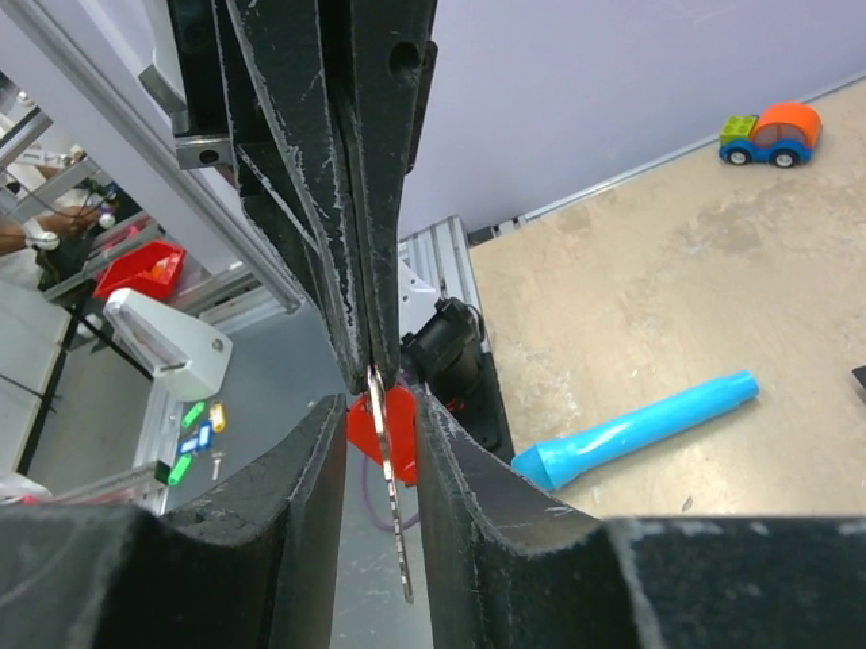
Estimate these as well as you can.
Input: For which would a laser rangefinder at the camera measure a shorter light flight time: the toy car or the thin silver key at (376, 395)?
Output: the thin silver key
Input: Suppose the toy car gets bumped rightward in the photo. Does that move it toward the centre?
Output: no
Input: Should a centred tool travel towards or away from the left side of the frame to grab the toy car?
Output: away from
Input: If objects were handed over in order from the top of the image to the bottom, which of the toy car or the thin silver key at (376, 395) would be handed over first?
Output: the toy car
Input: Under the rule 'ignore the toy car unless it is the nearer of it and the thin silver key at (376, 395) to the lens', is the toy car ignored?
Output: yes
